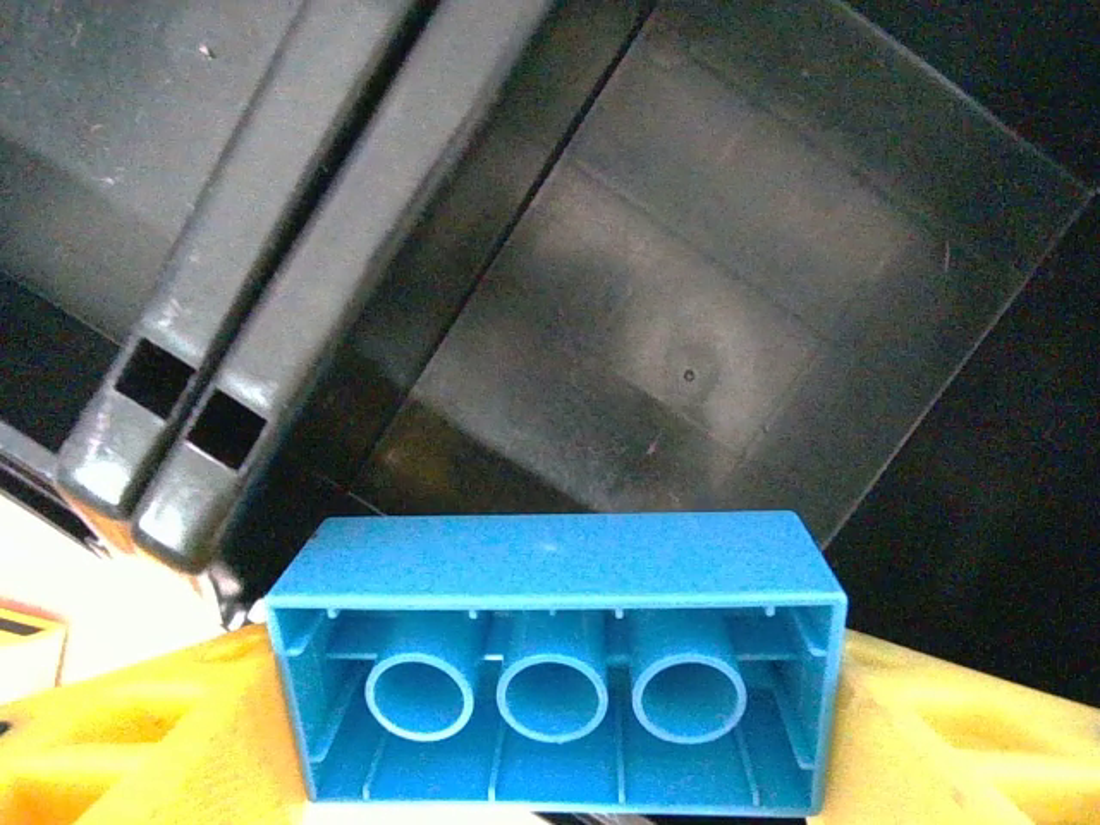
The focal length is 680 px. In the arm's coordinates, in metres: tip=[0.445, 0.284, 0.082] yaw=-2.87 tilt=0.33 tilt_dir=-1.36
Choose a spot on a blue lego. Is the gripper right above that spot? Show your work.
Blue lego: pixel (655, 657)
Going straight down, the gripper lands at: (556, 654)
Gap right in the picture ≈ 0.012 m
Gap up in the picture ≈ 0.008 m
Picture right, in the arm's axes = (cos(yaw), sin(yaw)) = (cos(-2.87), sin(-2.87)) = (-0.963, -0.268)
Picture up, in the arm's axes = (-sin(yaw), cos(yaw)) = (0.268, -0.963)
Move = gap right × picture right + gap up × picture up = 0.012 × (-0.963, -0.268) + 0.008 × (0.268, -0.963) = (-0.009, -0.011) m
Target = tip + move = (0.445, 0.284) + (-0.009, -0.011) = (0.436, 0.273) m
Distance to move = √((-0.009)² + (-0.011)²) = 0.014 m
Lined up (within 0.02 m)? 0.014 < 0.02, so yes
